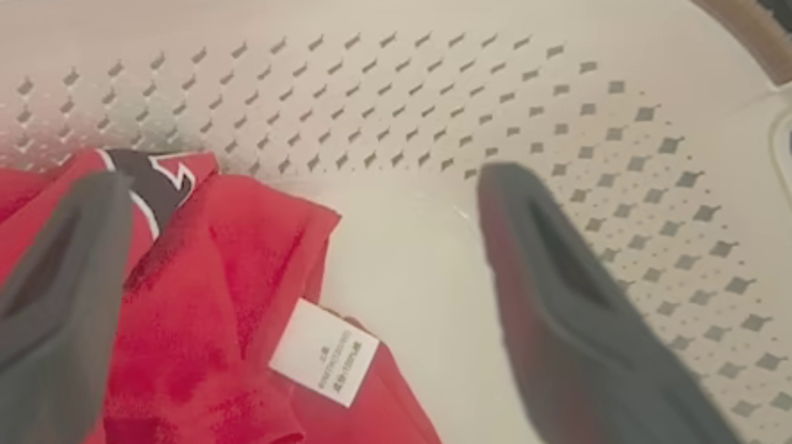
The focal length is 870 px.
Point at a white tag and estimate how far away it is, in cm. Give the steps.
Pixel: (325, 353)
Endpoints: (284, 333), (367, 372)
Size in the image = √((367 − 284)² + (372 − 333)²) = 92 px
True size ≈ 2.7 cm
Depth = focal length × true size / size in the image = 870 × 2.7 / 92 = 25.5 cm
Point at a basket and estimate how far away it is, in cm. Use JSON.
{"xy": [371, 50], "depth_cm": 28.4}
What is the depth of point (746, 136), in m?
0.263
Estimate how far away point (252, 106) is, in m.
0.294
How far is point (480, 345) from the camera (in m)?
0.361
